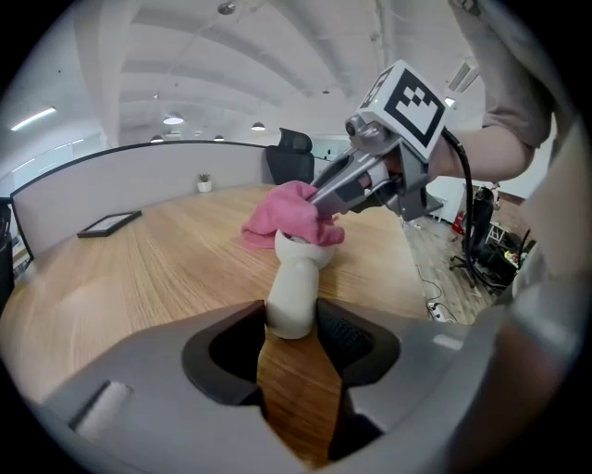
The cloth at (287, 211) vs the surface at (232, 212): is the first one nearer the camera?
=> yep
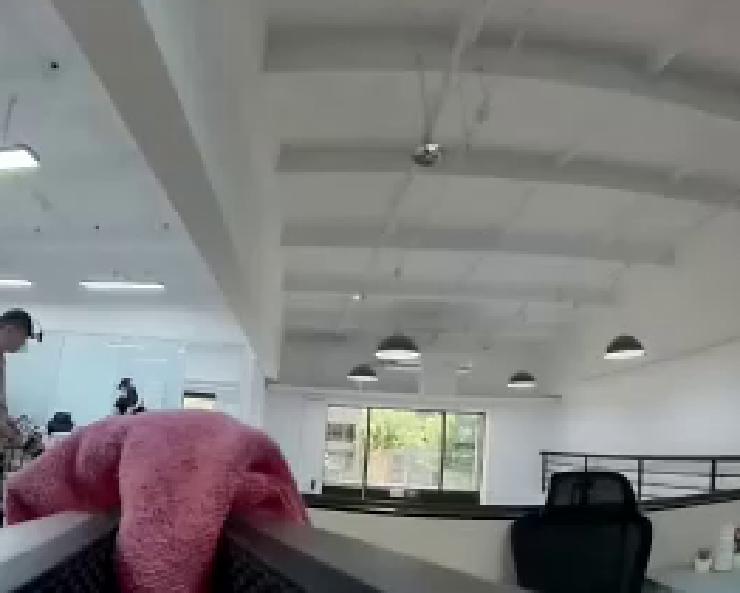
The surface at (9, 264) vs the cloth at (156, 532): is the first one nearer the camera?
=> nope
